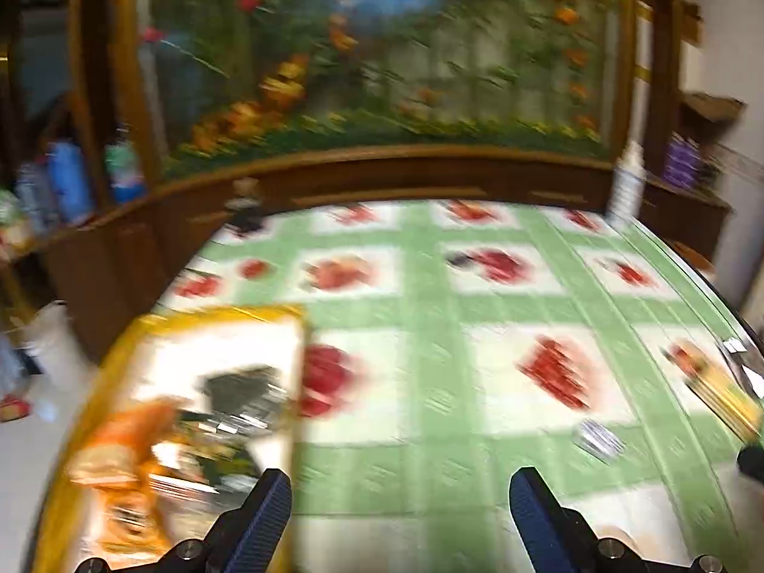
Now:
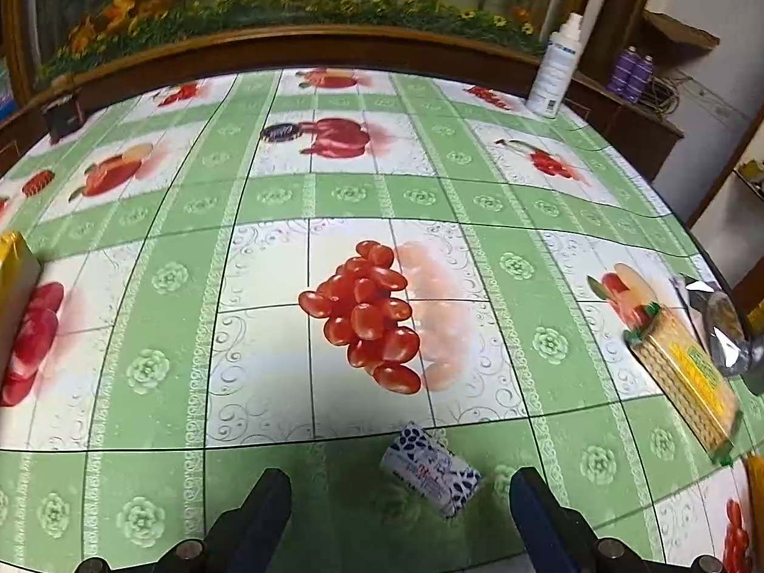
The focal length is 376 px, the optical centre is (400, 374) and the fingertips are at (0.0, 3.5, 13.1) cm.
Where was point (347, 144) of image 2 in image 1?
[507, 272]
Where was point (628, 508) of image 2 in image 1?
[698, 468]
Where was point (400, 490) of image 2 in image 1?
[587, 452]
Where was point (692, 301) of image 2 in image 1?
[730, 355]
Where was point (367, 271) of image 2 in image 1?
[546, 353]
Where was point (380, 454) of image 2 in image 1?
[575, 438]
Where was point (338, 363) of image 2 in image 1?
[545, 398]
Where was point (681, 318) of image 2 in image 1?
[723, 366]
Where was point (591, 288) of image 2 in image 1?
[664, 357]
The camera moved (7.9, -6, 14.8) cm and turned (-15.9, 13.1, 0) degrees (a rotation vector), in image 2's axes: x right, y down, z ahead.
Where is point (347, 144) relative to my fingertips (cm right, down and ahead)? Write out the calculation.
Same point in image 1: (507, 272)
Lens distortion: too large to triangulate
Depth ≈ 26.3 cm
Right of the camera ≈ -4.3 cm
Down from the camera ≈ -18.7 cm
Offset = (right, down, depth) - fingertips = (-4.3, -18.7, 26.3) - (0.0, 3.5, 13.1) = (-4.3, -22.2, 13.2) cm
If I closed now, would that point be between the fingertips? no
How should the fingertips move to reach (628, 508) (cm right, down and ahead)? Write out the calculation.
Same point in image 1: (698, 468)
Lens distortion: too large to triangulate
Depth ≈ 14.7 cm
Right of the camera ≈ 11.0 cm
Down from the camera ≈ 6.4 cm
Offset = (right, down, depth) - fingertips = (11.0, 6.4, 14.7) - (0.0, 3.5, 13.1) = (11.0, 2.9, 1.6) cm
If I closed now, would that point be between the fingertips? no
